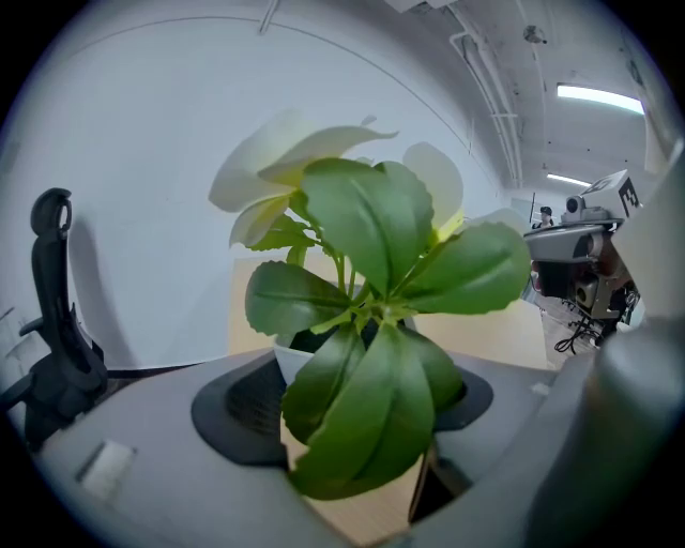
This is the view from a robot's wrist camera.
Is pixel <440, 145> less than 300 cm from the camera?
Yes
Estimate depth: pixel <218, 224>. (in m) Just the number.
0.595
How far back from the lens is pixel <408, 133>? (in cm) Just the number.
95.5
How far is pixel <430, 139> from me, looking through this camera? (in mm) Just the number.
1102
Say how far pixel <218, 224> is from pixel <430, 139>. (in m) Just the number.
1.720
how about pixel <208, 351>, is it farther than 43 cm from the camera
Yes
